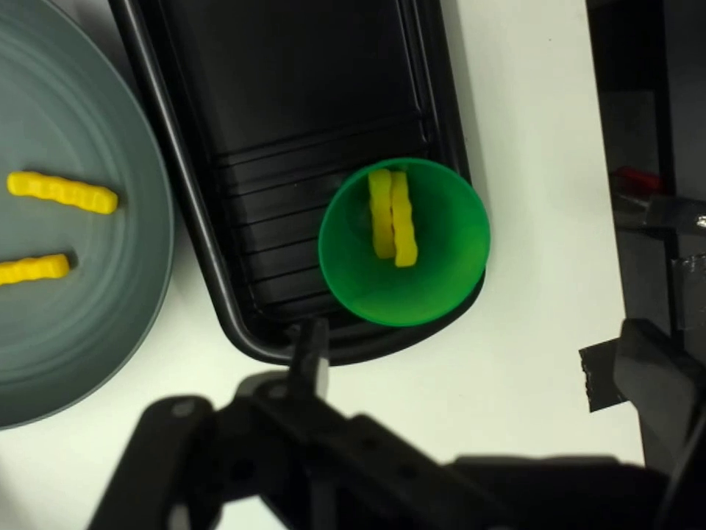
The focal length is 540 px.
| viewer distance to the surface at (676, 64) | 29.5 cm |
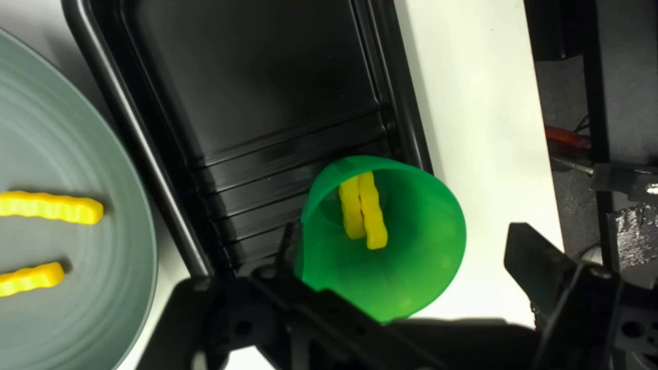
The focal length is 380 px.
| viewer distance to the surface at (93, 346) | 23.5 cm |
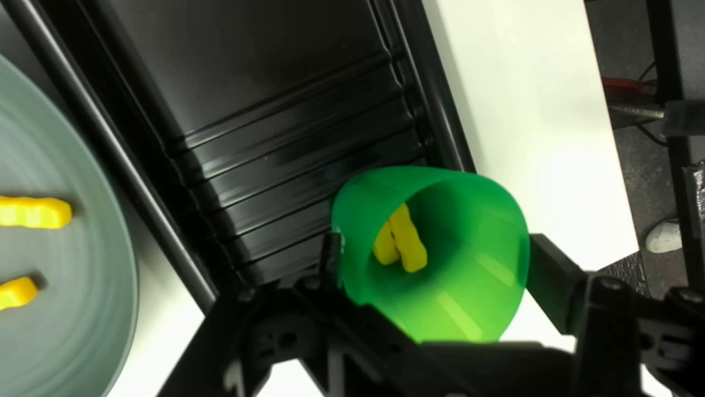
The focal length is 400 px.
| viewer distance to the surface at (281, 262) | 23.0 cm |
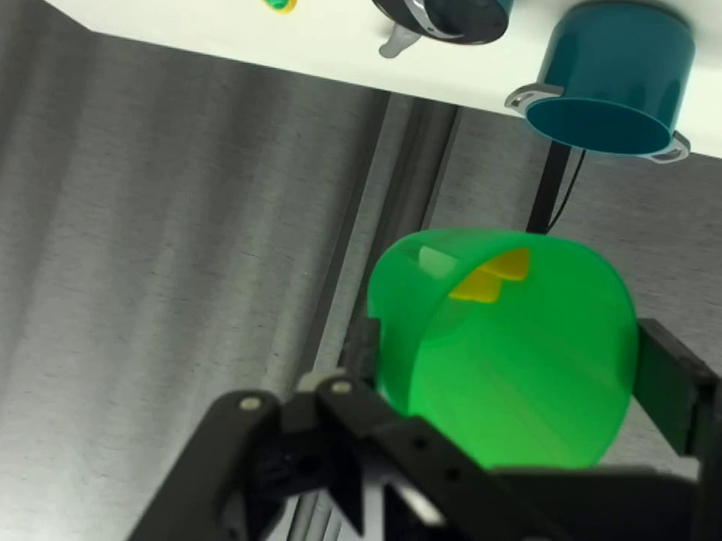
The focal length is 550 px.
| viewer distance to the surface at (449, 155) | 114.6 cm |
